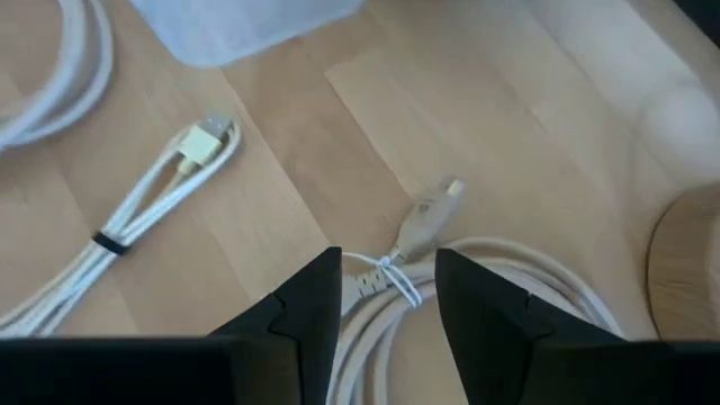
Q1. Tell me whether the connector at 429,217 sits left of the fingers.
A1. no

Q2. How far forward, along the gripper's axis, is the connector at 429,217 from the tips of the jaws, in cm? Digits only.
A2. 7.8

